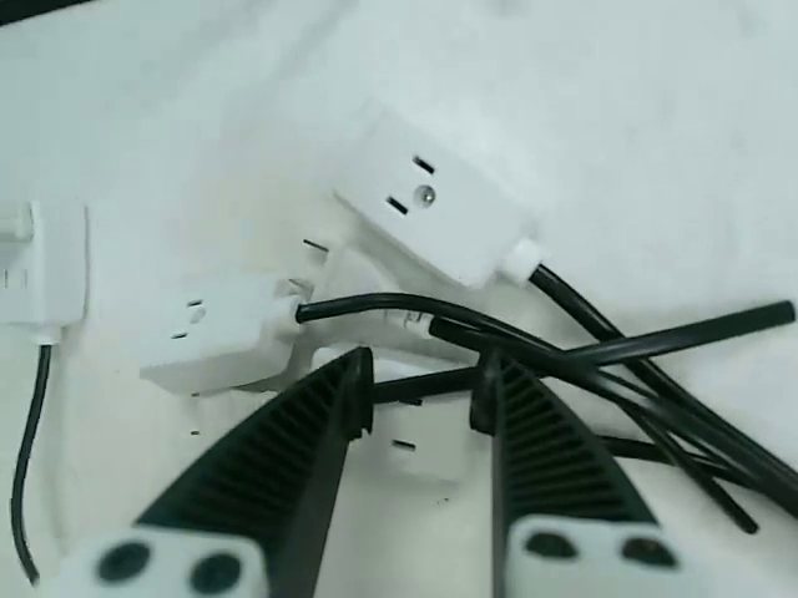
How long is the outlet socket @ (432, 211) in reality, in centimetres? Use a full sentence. Measured end to end, the outlet socket @ (432, 211) is approximately 4.7 cm.
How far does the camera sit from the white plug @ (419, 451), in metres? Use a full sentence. The estimated depth of the white plug @ (419, 451) from the camera is 0.141 m.
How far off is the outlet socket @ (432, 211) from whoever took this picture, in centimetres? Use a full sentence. Looking through the camera, the outlet socket @ (432, 211) is about 13.6 cm away.
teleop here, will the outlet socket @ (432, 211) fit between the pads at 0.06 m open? Yes.
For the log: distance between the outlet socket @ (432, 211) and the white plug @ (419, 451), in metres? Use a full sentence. The actual distance between the outlet socket @ (432, 211) and the white plug @ (419, 451) is close to 0.060 m.
